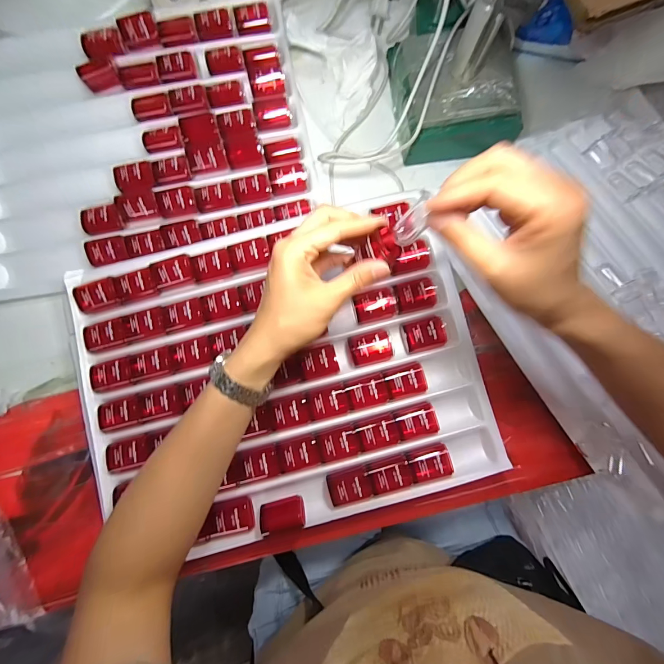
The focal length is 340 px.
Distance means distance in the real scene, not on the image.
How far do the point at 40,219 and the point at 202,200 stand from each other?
23.3 centimetres

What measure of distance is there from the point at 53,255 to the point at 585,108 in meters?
0.683

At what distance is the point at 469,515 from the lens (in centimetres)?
41.2

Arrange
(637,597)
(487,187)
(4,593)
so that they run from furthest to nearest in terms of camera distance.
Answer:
(637,597), (4,593), (487,187)

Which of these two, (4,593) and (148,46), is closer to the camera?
(4,593)

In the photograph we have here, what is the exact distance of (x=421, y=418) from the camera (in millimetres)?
330

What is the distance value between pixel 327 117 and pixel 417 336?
11.49 inches

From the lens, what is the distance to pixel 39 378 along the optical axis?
38.3cm

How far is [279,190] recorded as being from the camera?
38.5cm

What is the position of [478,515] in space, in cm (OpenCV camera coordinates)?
(18.1, 22.7, 41.4)

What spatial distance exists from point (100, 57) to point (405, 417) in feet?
1.746

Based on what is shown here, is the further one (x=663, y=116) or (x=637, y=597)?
(x=637, y=597)

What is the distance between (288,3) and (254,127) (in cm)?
18.6

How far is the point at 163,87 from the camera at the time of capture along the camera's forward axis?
0.397 metres

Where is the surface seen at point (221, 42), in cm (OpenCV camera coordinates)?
(-13.1, -34.4, 40.0)

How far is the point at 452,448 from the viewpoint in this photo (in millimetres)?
354

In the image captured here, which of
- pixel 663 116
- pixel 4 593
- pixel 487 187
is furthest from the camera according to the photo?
pixel 663 116

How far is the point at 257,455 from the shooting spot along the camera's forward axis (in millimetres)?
328

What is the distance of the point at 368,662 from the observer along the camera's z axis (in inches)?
8.87

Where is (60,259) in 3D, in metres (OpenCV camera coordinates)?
(-0.353, -0.095, 0.437)

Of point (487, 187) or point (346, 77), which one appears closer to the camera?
point (487, 187)

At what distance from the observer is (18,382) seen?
0.383 m

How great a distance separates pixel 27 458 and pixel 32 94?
0.447 metres
